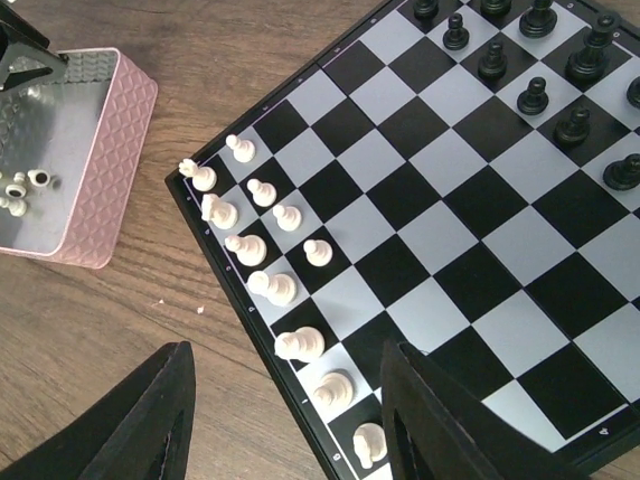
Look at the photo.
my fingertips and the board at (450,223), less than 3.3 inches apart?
No
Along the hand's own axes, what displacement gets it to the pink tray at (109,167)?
Left by 5.4 inches; down by 1.6 inches; forward by 9.6 inches
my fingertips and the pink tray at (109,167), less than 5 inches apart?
No
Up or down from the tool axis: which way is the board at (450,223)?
Down
